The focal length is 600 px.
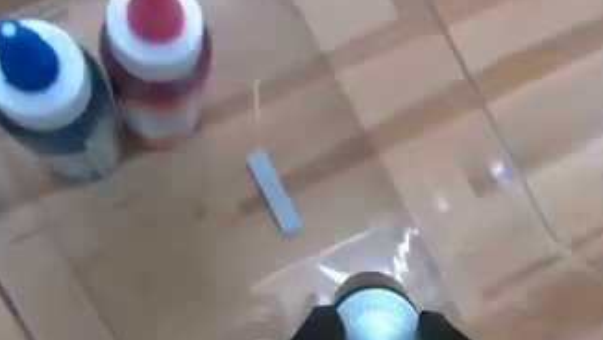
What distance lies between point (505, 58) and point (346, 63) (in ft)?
0.29

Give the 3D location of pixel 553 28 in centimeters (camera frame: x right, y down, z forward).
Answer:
(14.0, -7.8, 33.4)

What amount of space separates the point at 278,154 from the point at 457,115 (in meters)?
0.10

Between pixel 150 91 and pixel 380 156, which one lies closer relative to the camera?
pixel 150 91

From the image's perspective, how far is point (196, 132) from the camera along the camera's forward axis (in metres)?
0.28

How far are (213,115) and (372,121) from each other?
0.08m

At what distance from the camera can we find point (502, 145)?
31.5 centimetres

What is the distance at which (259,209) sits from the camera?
0.28m

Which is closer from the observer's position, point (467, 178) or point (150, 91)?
point (150, 91)

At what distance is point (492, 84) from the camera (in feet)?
1.05

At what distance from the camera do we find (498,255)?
0.30 m

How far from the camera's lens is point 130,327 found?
0.26 meters

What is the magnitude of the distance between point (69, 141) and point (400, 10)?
0.19 metres

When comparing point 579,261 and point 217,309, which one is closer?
point 217,309

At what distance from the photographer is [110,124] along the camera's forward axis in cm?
21.5

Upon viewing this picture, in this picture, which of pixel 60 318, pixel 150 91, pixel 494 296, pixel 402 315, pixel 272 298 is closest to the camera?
pixel 402 315

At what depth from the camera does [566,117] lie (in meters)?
0.33

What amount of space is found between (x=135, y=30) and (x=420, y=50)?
0.568ft

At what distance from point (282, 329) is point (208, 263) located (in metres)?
0.05

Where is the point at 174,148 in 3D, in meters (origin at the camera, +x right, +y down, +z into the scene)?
(-0.057, -0.009, 0.278)

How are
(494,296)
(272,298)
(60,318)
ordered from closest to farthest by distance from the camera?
(60,318), (272,298), (494,296)

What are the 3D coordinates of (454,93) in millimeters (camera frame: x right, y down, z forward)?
(80, -40, 315)

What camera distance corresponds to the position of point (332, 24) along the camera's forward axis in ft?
1.01
